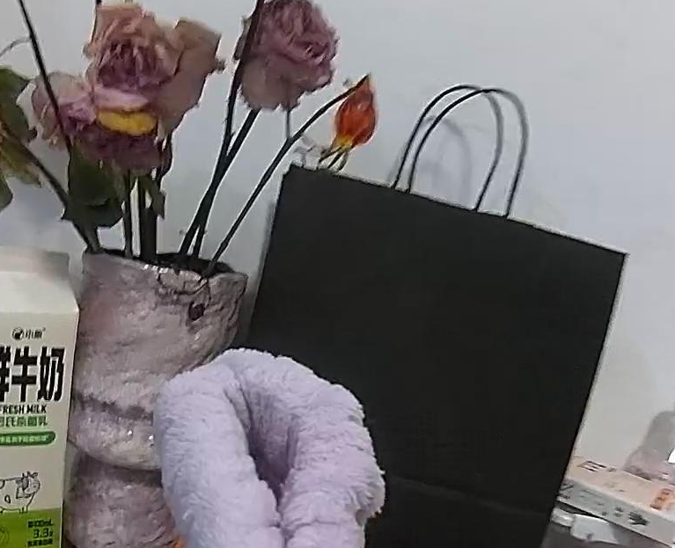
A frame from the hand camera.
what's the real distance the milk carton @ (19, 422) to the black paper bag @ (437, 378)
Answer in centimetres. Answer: around 29.6 cm
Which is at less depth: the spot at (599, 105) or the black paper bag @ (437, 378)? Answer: the black paper bag @ (437, 378)
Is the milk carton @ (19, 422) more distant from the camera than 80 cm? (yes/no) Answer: no
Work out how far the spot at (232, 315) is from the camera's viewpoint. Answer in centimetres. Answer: around 47.5 cm
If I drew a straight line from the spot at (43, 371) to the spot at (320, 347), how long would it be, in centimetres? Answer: around 19.4 cm
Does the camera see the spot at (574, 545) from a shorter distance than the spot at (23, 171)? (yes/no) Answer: no
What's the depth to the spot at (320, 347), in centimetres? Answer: around 45.8 cm
